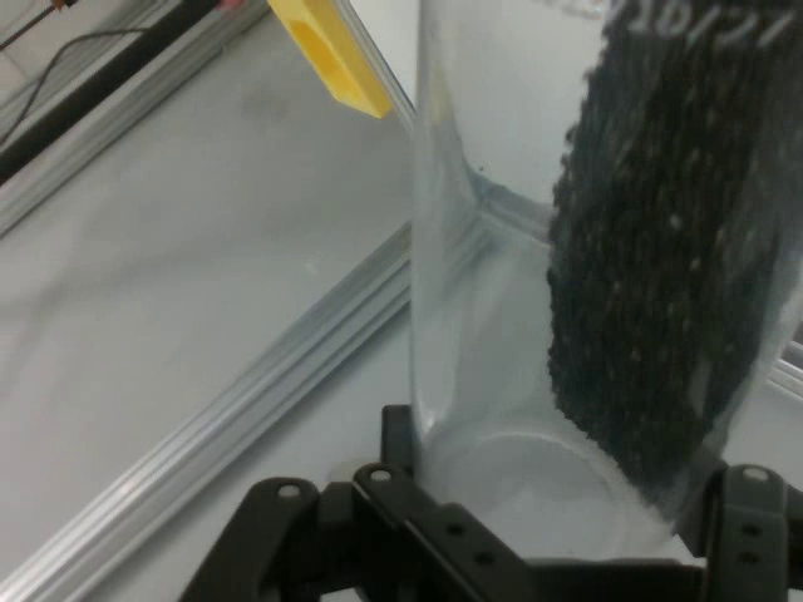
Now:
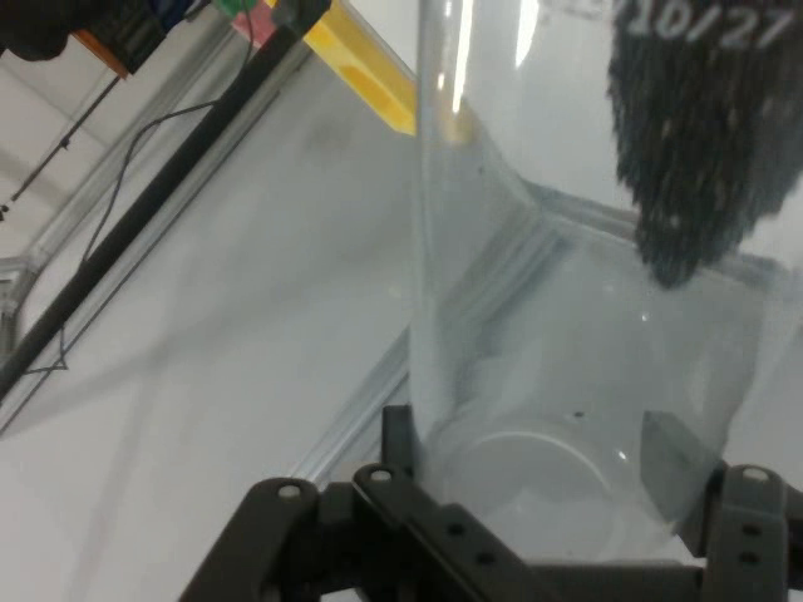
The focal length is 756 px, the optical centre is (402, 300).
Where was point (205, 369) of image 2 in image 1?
[99, 318]
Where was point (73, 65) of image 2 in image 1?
out of view
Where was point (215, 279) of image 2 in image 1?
[124, 227]
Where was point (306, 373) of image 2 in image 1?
[208, 335]
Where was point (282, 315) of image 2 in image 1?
[191, 274]
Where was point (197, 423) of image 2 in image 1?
[82, 373]
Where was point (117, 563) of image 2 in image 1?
out of view
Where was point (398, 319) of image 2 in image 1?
[312, 292]
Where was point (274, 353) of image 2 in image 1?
[176, 310]
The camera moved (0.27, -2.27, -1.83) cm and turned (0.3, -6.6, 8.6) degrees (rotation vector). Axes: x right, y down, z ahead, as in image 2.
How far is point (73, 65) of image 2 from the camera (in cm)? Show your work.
Match in image 1: out of view, so can't triangulate
Estimated depth ≈ 451.8 cm
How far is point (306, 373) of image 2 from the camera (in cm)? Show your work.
Match in image 1: (208, 335)
Lens distortion: small
Without the rotation = (208, 335) rotated by (-0.3, 6.6, -8.6) degrees = (306, 360)
Parallax in y = 360 - 373 = -13 px
Pixels from centre = 360 - 300 = 60 px
Depth = (focal length · move down - pixels from centre · move ahead) / parallax = (756 · (-2.27) - 60 · (-1.83)) / (-13) = (-1716.12 - (-109.8)) / (-13) = -1606.32 / (-13) = 123.6 cm
